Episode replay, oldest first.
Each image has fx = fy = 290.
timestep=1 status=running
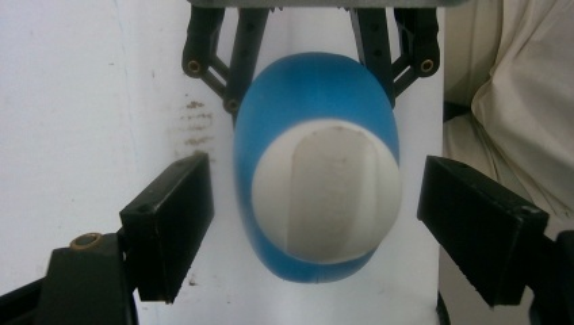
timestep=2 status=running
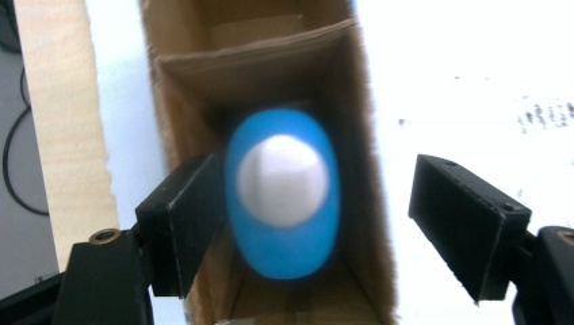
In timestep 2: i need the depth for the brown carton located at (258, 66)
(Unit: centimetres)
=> Around 15.5 cm
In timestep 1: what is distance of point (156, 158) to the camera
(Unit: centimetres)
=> Around 28.1 cm
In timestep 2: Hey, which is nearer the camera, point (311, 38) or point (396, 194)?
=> Point (311, 38)
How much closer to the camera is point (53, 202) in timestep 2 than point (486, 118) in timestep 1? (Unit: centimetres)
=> 10.3 cm
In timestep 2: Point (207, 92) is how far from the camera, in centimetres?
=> Around 17.7 cm
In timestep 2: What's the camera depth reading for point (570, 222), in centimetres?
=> Around 29.8 cm
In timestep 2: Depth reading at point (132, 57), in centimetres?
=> Around 29.2 cm
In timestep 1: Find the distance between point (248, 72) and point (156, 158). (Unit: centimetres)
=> Around 19.9 cm
